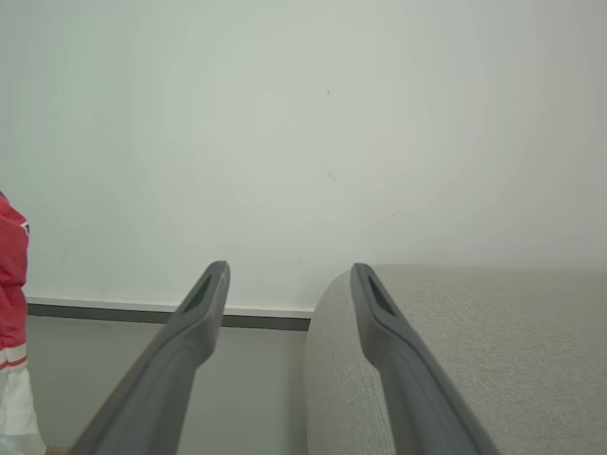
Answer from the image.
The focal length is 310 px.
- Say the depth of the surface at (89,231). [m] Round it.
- It's about 0.71 m away.
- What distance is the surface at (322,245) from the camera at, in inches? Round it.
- The depth is 29 in.
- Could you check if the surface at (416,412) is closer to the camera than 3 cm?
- No.
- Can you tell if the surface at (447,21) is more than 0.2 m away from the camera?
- Yes.
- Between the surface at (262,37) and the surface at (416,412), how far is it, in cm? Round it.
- Around 67 cm, point to point.
